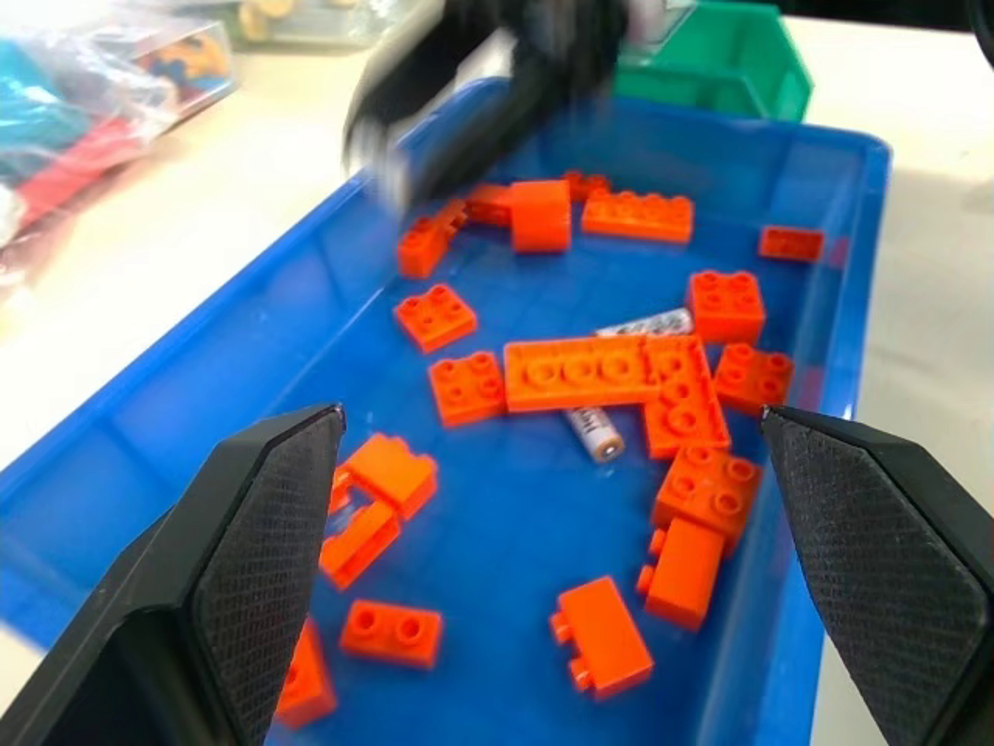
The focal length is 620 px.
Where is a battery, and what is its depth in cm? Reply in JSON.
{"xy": [601, 442], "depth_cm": 23.4}
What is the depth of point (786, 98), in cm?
37.8
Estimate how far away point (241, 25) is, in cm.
58.6
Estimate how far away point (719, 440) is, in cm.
22.9
